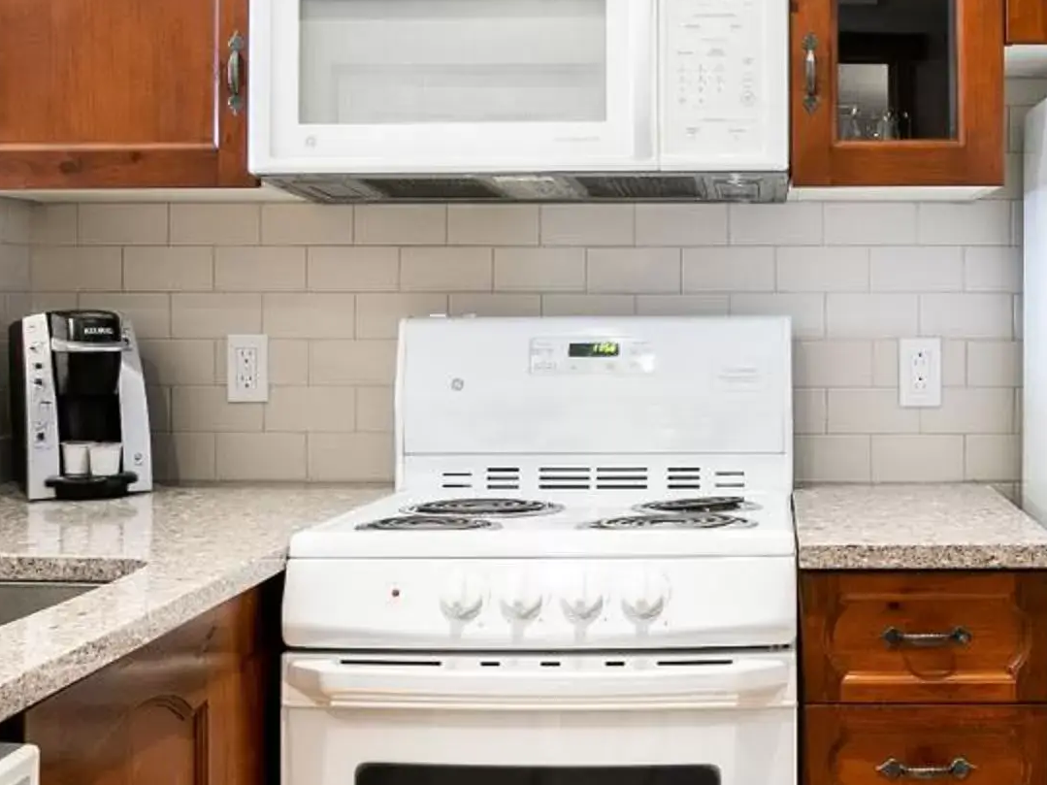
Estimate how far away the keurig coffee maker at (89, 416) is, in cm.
242.4
